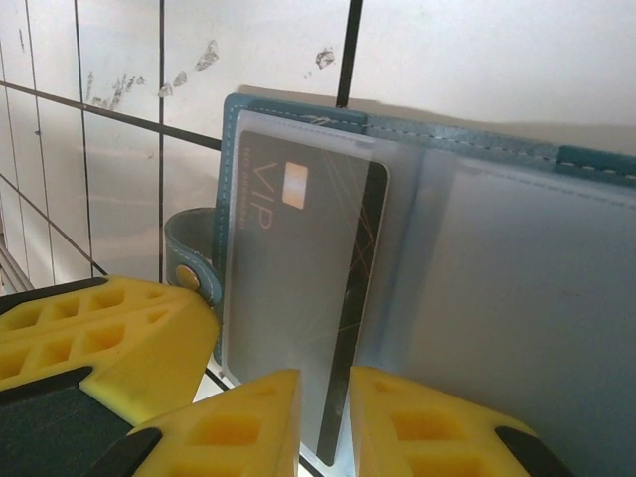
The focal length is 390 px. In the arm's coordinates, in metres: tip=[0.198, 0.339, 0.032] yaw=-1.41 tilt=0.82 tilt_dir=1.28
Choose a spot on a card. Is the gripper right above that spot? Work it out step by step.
Card: at (298, 277)
Going straight down, the gripper lands at: (350, 374)
Error right in the image: about -0.017 m
Error up in the image: about 0.023 m
Image right, in the arm's axes = (cos(yaw), sin(yaw)) = (cos(-1.41), sin(-1.41)) = (0.160, -0.987)
Image up, in the arm's axes = (-sin(yaw), cos(yaw)) = (0.987, 0.160)
Move = error right * image right + error up * image up = -0.017 * (0.160, -0.987) + 0.023 * (0.987, 0.160) = (0.020, 0.020) m
Target = tip + move = (0.198, 0.339) + (0.020, 0.020) = (0.218, 0.359) m
Distance to move = sqrt(0.020^2 + 0.020^2) = 0.028 m
Lined up (within 0.02 m)? 0.028 >= 0.02, so no
